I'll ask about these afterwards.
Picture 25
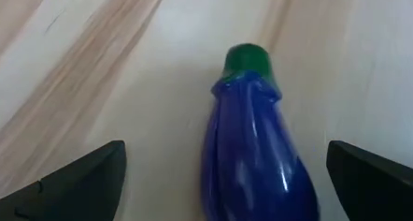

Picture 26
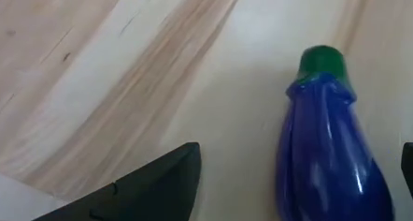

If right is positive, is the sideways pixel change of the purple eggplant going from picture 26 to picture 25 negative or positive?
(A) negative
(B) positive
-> (A)
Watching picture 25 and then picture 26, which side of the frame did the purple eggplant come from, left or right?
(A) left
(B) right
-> (A)
